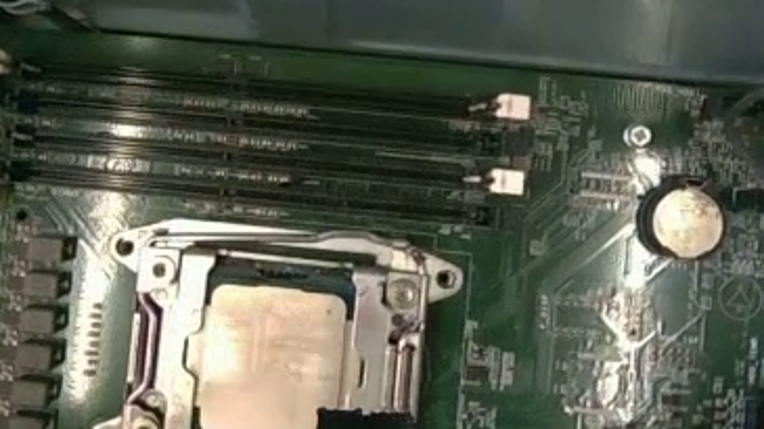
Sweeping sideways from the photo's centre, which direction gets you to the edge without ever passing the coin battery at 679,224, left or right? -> left
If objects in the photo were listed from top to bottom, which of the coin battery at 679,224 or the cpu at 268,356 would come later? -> the cpu
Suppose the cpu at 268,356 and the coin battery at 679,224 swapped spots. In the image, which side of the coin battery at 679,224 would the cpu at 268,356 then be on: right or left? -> right
